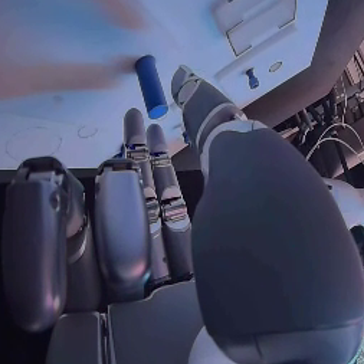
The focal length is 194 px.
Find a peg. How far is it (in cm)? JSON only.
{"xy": [150, 84], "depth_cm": 13.2}
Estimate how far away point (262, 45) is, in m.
0.20
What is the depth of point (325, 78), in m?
0.46
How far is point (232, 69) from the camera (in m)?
0.22
